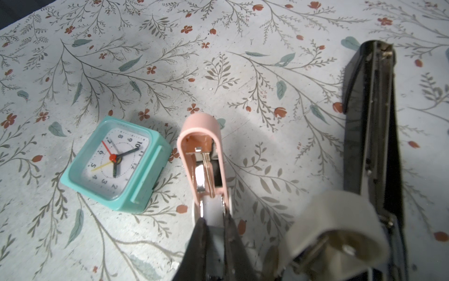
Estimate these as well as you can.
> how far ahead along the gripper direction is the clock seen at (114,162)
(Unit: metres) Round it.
0.04 metres.
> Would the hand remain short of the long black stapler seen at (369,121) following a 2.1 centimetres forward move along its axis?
Yes.
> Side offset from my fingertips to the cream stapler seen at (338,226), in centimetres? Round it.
Right by 4 centimetres.
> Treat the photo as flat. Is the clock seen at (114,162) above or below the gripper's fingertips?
Above.
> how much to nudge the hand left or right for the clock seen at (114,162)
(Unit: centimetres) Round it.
Left by 8 centimetres.
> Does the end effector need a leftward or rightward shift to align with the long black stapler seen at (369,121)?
Right.
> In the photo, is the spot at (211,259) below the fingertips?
Yes.
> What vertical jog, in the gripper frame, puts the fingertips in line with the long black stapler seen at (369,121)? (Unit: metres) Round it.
Up by 0.05 metres.
